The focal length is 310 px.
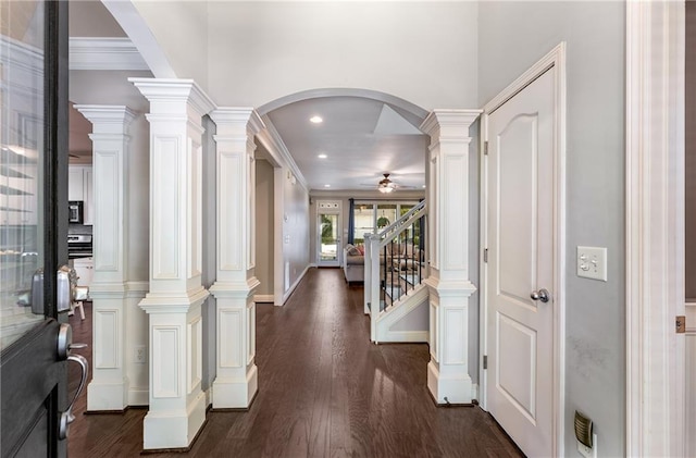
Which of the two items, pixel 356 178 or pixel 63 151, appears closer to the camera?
pixel 63 151

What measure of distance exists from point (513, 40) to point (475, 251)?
138cm

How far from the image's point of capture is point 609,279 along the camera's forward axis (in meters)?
1.25

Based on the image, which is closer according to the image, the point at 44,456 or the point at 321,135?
the point at 44,456

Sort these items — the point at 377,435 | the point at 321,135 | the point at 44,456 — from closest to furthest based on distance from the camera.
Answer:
the point at 44,456
the point at 377,435
the point at 321,135

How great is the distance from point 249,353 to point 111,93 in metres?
2.15

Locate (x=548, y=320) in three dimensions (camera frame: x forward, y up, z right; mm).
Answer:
(1585, -466, 1024)

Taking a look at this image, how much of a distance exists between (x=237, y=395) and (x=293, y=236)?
4.50 m

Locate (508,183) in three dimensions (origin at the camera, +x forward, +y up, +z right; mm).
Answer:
(1953, 287, 1008)

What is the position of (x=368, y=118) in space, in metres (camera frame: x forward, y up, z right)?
(3.68, 1.31, 0.24)

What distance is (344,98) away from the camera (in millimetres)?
3092

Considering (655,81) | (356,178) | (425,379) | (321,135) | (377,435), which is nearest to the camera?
(655,81)

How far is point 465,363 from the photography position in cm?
230

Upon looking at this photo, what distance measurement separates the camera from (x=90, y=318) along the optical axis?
14.8 ft

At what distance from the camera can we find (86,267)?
5.11 metres

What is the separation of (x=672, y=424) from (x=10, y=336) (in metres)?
1.96

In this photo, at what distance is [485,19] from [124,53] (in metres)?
2.55

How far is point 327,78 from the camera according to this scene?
227 cm

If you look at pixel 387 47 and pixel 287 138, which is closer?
pixel 387 47

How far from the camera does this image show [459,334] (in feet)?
7.55

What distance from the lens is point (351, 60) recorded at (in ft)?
7.46

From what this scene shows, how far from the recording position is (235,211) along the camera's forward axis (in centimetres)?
221

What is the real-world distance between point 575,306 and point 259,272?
4.80 metres
